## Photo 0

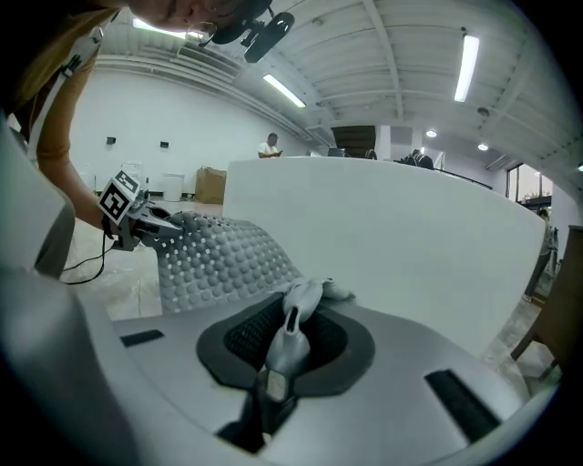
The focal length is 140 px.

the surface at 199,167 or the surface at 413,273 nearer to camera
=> surface at 413,273
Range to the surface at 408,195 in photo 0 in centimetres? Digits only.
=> 26.5
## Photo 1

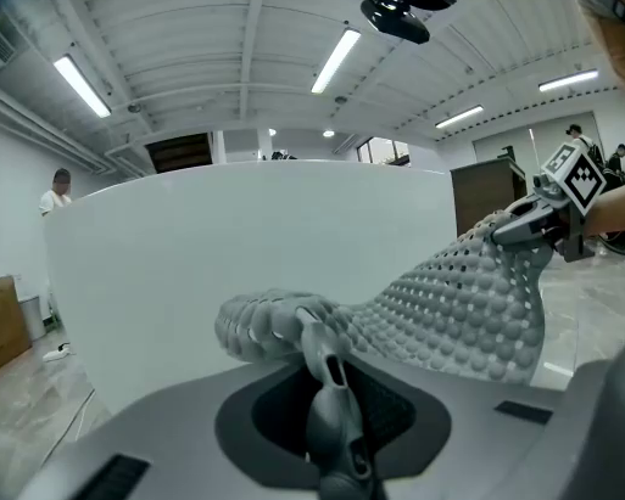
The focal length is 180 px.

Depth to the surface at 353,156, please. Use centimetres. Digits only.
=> 621.8
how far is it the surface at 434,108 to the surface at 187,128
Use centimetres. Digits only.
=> 483.6
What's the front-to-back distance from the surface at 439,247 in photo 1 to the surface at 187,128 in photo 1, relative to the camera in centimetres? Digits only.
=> 194.3
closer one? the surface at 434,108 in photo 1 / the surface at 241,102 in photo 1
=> surface at 241,102 in photo 1
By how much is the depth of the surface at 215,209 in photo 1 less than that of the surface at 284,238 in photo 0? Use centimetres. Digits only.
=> 16.7
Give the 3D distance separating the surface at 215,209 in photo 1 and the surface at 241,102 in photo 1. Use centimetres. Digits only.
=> 318.1
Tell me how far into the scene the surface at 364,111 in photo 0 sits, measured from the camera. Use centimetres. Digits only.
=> 238.3
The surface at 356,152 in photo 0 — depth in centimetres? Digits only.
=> 367.2
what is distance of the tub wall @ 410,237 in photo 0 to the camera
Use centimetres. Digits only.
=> 27.1
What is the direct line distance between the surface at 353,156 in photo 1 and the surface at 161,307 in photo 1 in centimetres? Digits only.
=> 708.9
